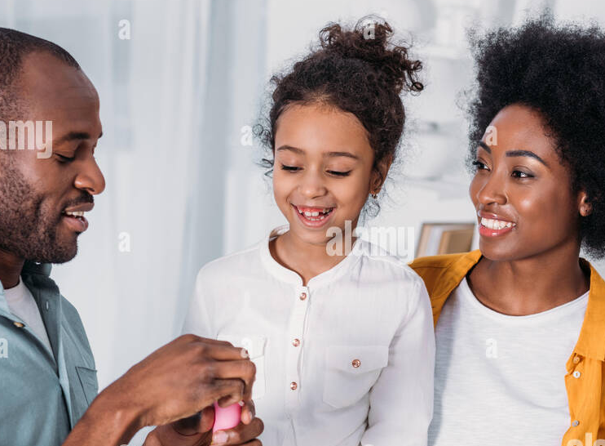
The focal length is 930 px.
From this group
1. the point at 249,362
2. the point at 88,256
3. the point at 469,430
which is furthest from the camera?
the point at 88,256

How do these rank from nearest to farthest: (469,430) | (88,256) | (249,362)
(249,362) → (469,430) → (88,256)

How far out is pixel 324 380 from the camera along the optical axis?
1473 mm

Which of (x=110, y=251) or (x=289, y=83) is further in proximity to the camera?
(x=110, y=251)

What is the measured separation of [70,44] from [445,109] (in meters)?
1.29

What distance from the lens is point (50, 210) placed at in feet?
3.95

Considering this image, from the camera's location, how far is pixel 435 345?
1.61 metres

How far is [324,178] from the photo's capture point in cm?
148

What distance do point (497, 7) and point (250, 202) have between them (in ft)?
3.74

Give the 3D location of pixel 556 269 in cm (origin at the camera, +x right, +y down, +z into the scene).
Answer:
(45, 8, 162)

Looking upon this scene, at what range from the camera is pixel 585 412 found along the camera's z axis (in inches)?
58.1

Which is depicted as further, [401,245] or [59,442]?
[401,245]

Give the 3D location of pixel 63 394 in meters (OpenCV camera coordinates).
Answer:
(-0.31, 0.22, 1.23)

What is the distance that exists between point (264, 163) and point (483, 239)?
1.46 ft

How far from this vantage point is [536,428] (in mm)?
1512

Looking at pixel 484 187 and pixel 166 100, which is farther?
pixel 166 100

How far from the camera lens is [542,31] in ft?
5.79

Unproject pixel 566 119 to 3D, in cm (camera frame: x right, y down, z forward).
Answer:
(46, -18, 160)

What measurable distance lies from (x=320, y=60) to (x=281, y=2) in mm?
1780

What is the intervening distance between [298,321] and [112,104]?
5.40ft

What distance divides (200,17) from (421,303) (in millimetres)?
1829

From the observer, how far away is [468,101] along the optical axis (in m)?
1.99

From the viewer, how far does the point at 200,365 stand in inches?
41.5
